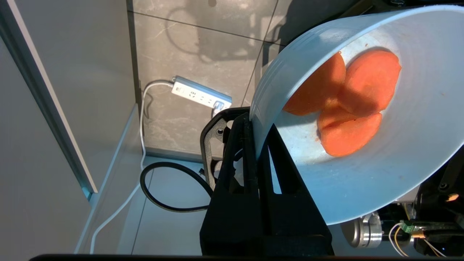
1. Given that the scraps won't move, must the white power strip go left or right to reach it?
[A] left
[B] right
B
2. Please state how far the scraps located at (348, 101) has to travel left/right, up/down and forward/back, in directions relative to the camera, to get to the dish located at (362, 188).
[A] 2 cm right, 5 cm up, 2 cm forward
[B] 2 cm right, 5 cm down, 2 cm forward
B
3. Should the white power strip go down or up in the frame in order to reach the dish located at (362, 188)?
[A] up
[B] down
B
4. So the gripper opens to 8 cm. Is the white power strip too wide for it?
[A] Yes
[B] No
B
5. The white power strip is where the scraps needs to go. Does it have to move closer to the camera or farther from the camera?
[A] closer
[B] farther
B
